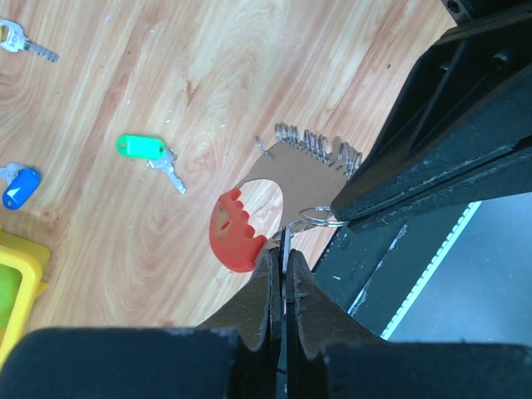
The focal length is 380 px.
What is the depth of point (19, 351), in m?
0.033
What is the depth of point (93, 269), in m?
0.406
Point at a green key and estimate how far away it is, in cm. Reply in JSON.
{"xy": [137, 147], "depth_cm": 36.8}
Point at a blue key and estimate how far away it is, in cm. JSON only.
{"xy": [27, 180], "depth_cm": 36.5}
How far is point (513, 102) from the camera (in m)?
0.101
